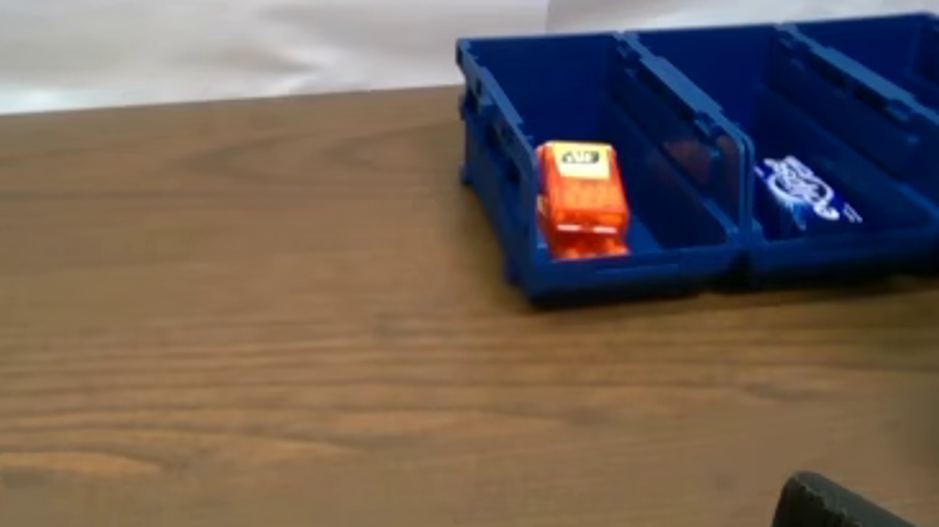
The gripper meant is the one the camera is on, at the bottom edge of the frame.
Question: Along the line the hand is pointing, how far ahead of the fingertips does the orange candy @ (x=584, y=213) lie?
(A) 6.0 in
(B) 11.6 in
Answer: B

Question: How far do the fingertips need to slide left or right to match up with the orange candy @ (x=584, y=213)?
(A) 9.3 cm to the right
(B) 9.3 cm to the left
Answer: A

